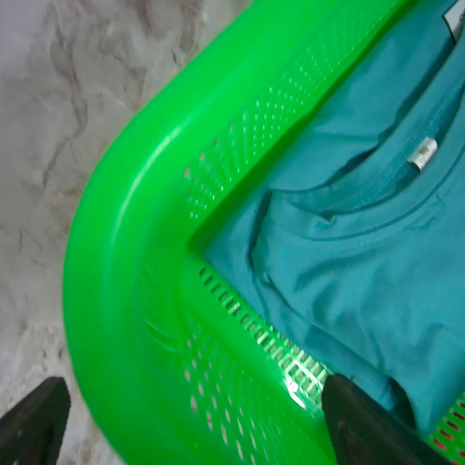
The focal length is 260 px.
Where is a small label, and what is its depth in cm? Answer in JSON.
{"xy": [425, 150], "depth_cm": 15.7}
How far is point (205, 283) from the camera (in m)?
0.152
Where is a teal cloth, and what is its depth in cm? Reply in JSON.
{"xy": [386, 260], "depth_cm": 15.4}
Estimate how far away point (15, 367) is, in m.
0.151
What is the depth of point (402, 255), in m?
0.155
